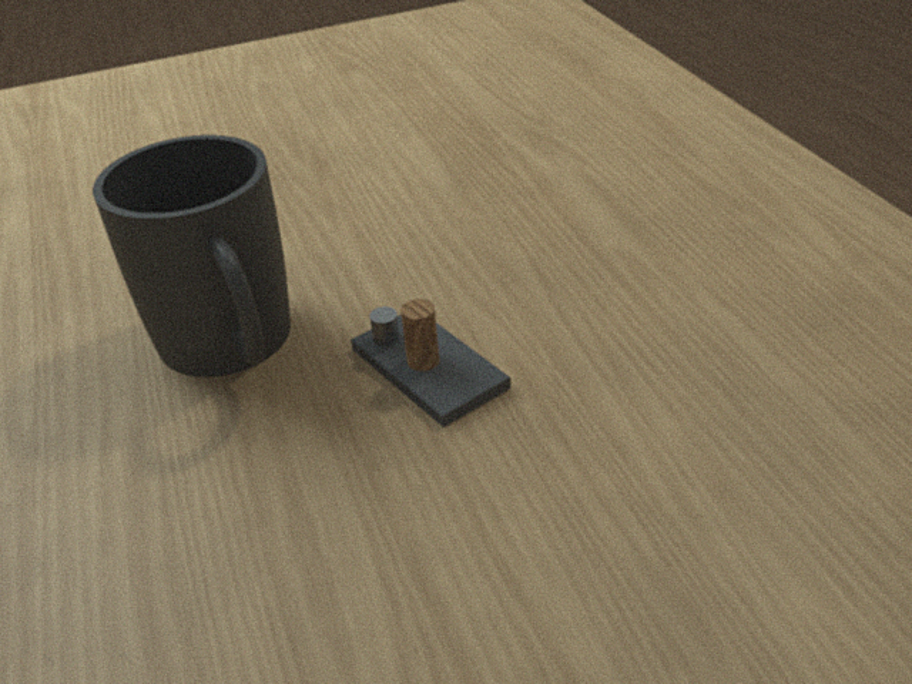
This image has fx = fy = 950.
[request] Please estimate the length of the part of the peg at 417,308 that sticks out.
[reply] 3.7 cm
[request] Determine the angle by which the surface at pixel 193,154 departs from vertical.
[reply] 0°
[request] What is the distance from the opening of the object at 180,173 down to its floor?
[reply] 11.0 cm
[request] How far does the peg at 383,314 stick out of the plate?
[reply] 1.8 cm
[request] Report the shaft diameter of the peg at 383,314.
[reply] 1.6 cm
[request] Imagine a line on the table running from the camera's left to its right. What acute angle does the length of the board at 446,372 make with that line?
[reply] 52°
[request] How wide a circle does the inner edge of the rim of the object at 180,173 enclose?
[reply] 8.5 cm
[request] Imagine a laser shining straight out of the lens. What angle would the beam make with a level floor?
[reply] 38°
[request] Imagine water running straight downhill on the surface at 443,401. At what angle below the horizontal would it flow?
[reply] 0°
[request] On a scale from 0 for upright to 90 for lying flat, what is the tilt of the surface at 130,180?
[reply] 0°
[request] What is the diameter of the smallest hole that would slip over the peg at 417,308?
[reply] 1.9 cm
